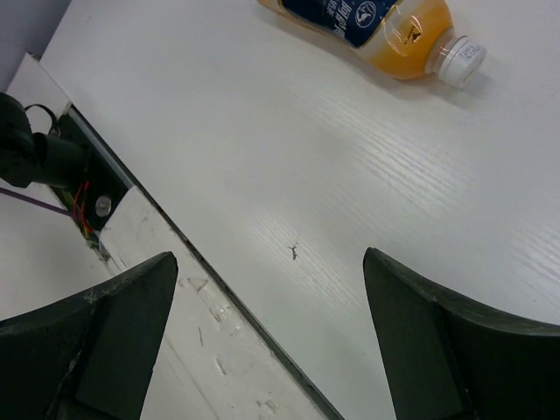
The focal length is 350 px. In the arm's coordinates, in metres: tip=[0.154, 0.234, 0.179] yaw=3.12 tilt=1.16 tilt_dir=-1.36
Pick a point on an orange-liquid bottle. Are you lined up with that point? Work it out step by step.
Orange-liquid bottle: pixel (405, 37)
Going straight down, the gripper lands at: (365, 273)
Error right in the picture ≈ 0.056 m
Error up in the picture ≈ 0.157 m
Picture right, in the arm's axes = (cos(yaw), sin(yaw)) = (cos(3.12), sin(3.12)) = (-1.000, 0.022)
Picture up, in the arm's axes = (-sin(yaw), cos(yaw)) = (-0.022, -1.000)
Move = error right * picture right + error up * picture up = 0.056 * (-1.000, 0.022) + 0.157 * (-0.022, -1.000) = (-0.059, -0.156) m
Target = tip + move = (0.154, 0.234) + (-0.059, -0.156) = (0.095, 0.078) m
Length of the move = sqrt((-0.059)^2 + (-0.156)^2) = 0.167 m
Lined up (within 0.02 m)? 0.167 >= 0.02, so no
